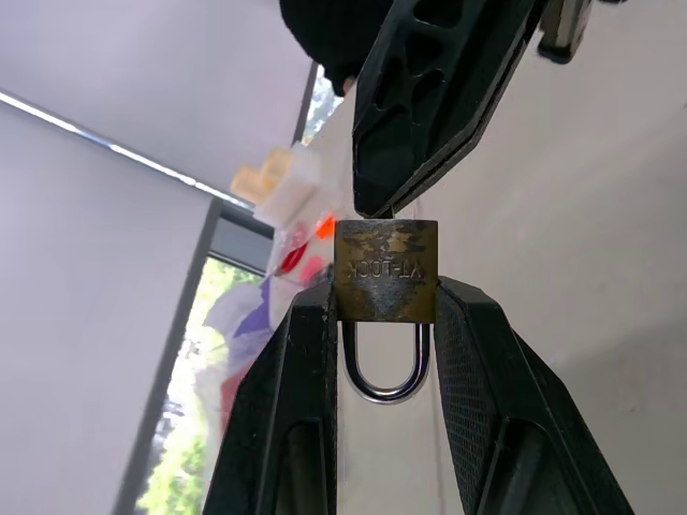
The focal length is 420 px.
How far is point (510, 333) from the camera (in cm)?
7.0
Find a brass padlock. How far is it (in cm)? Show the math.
Position in the image: (384, 258)
Edge pixels: (385, 220), (385, 402)
Span in the image = 402 - 220 = 182 px
Actual span ~ 4.6 cm
Depth = focal length * actual span / span in the image = 420 * 4.6 / 182 = 10.6 cm
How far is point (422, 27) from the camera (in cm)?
8.1
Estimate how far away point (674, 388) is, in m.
0.169
